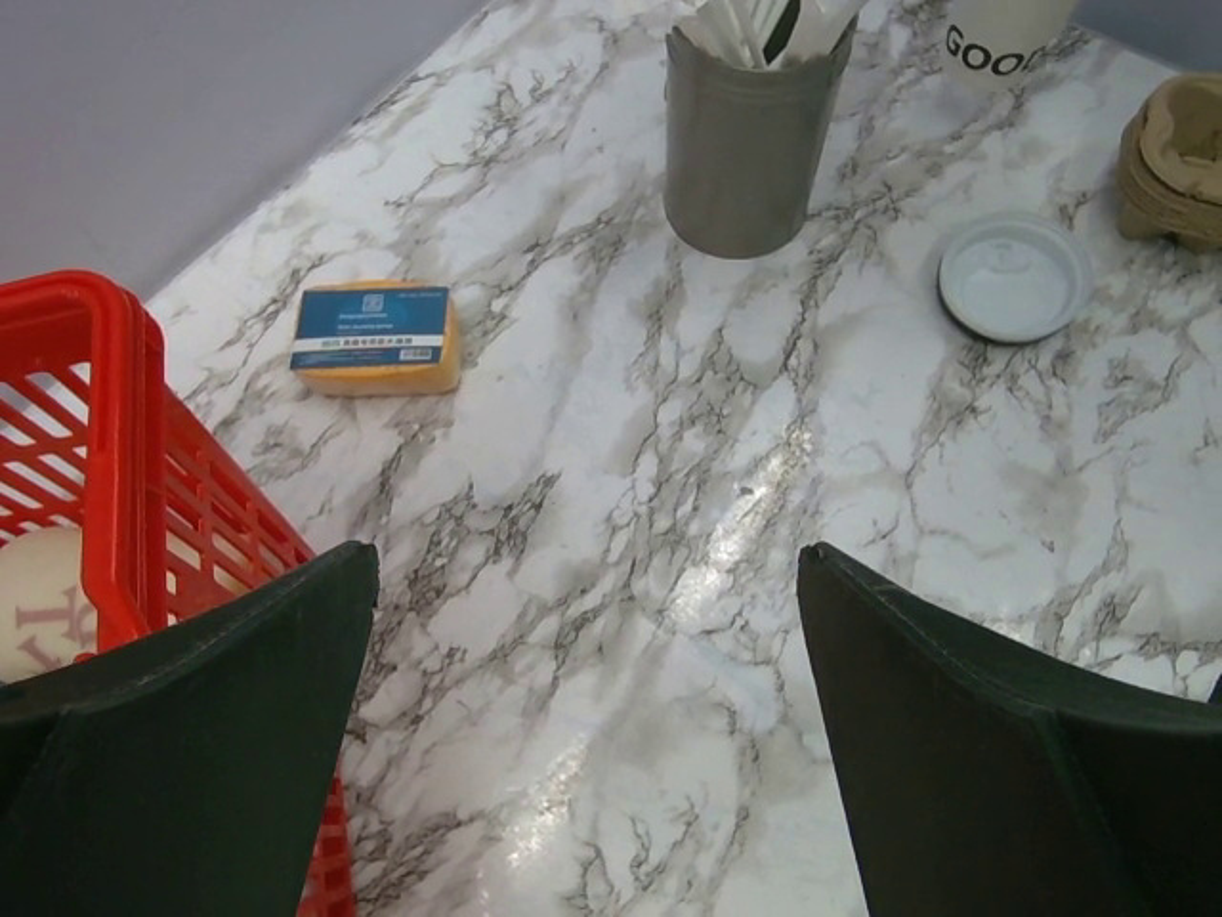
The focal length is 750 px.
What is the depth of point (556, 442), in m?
0.489
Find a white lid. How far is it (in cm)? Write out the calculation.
Location: (1016, 277)
Edges: (940, 277), (1093, 277)
Apparent span = 1093 - 940 = 153 px
Actual span ≈ 9.5 cm
Depth = focal length × actual span / apparent span = 750 × 9.5 / 153 = 46.6 cm
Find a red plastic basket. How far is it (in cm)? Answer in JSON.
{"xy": [107, 457], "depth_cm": 22.7}
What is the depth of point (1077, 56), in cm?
59.2
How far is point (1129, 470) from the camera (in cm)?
46.2
